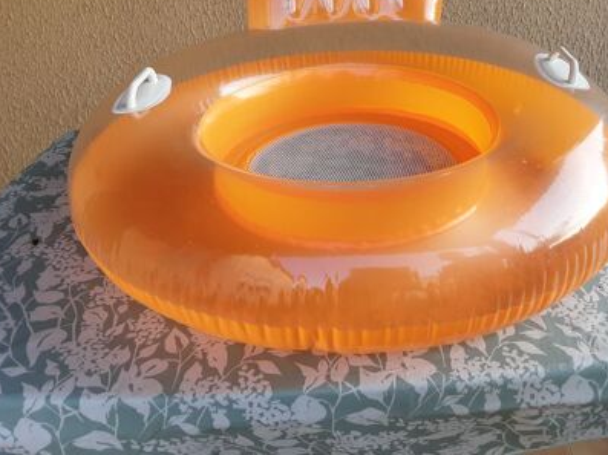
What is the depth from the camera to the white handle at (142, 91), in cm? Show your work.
Edges: (153, 68), (114, 114)
Actual size across the line of sight ≈ 9.2 cm
Size in pixels = √((153 - 114)² + (114 - 68)²) = 60 px
Focal length ≈ 600 px
Depth = focal length · actual size / size in pixels = 600 · 9.2 / 60 = 92.0 cm
